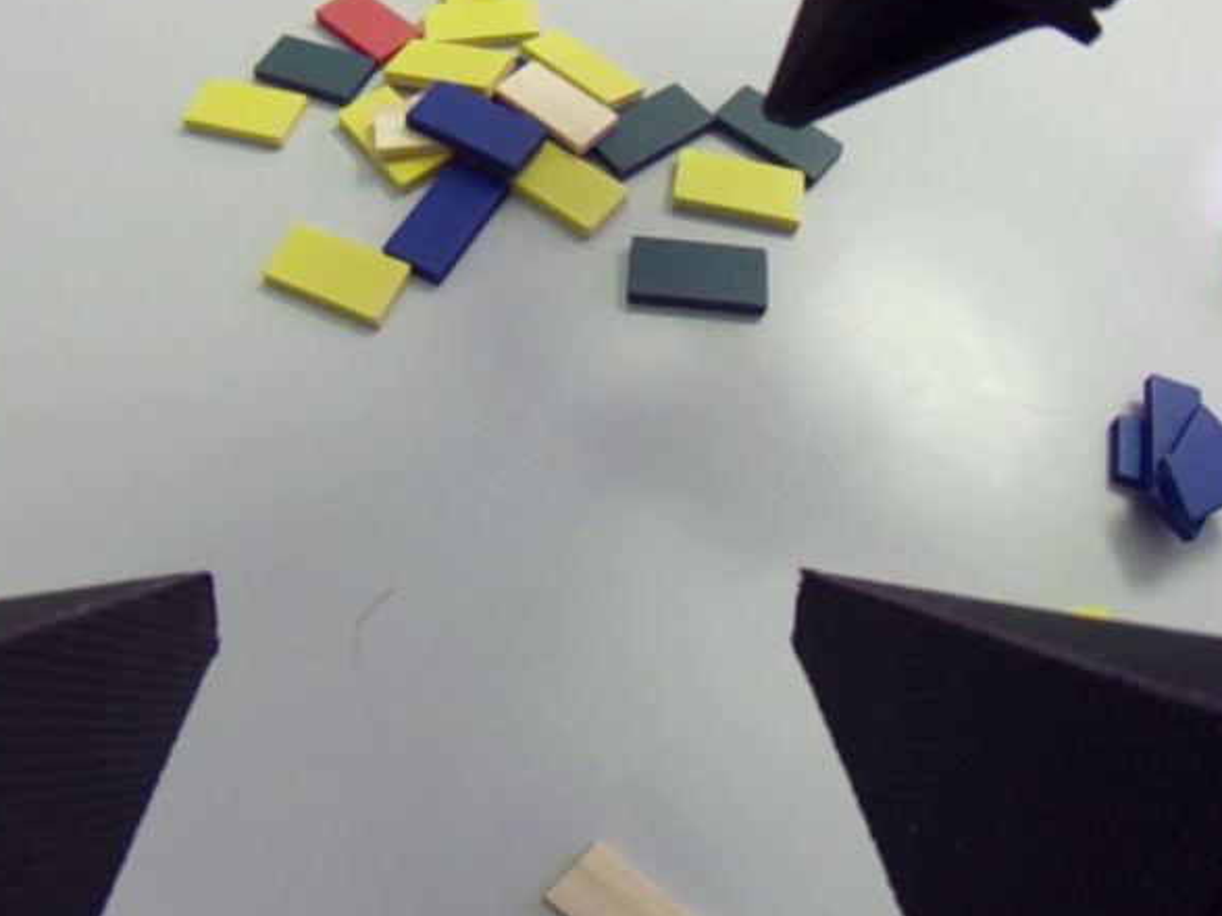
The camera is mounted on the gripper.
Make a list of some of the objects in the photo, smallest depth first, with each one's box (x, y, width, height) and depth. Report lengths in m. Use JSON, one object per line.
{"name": "blue block", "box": [1141, 375, 60, 106], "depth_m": 0.240}
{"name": "yellow block", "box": [262, 225, 148, 102], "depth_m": 0.285}
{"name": "yellow block", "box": [672, 148, 134, 83], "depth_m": 0.294}
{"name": "blue block", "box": [383, 164, 127, 119], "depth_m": 0.295}
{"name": "blue block", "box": [406, 81, 139, 96], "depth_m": 0.295}
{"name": "yellow block", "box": [512, 142, 117, 95], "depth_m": 0.297}
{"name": "natural wooden block", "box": [495, 62, 123, 92], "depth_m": 0.304}
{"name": "yellow block", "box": [183, 79, 125, 67], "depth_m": 0.320}
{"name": "yellow block", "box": [520, 31, 125, 77], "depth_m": 0.323}
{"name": "yellow block", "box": [383, 40, 131, 56], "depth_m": 0.324}

